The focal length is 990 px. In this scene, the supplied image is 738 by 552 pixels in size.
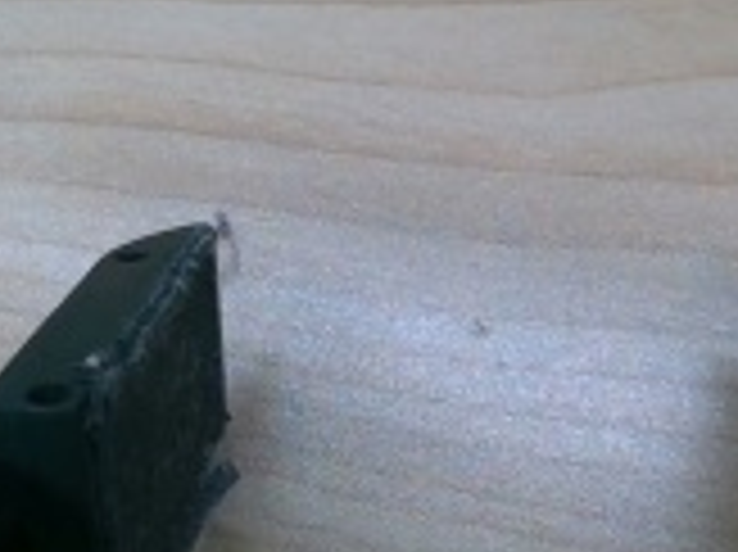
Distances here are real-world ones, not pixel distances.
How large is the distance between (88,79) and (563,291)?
0.224ft

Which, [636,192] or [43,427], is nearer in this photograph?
[43,427]

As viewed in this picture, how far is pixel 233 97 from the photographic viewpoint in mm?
129

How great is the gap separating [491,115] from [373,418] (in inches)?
1.72

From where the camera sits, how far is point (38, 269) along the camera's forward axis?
0.12 meters

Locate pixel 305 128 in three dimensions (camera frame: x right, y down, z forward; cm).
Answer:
(-0.8, -1.9, 12.7)

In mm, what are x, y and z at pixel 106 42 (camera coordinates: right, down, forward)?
(-35, -32, 135)

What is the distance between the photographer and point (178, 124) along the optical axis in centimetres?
12.8

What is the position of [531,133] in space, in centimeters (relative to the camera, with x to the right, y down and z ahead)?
(2.1, -1.8, 12.5)

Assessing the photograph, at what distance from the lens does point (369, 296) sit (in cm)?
11.5

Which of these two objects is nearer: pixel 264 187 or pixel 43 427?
pixel 43 427

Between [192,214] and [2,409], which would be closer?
[2,409]

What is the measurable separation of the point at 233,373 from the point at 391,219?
0.03 m

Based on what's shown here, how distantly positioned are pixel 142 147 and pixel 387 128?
31 millimetres

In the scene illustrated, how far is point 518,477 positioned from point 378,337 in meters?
0.02

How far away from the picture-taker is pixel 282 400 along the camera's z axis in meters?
0.11

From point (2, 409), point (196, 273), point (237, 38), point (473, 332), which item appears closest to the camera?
point (2, 409)

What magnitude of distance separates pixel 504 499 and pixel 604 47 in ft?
0.21

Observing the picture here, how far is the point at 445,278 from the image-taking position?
0.12m

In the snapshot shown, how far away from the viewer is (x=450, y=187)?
0.399ft

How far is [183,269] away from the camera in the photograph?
0.282 feet

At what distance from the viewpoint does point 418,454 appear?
10.6 cm

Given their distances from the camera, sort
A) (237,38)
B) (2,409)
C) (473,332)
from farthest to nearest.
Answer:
(237,38) → (473,332) → (2,409)
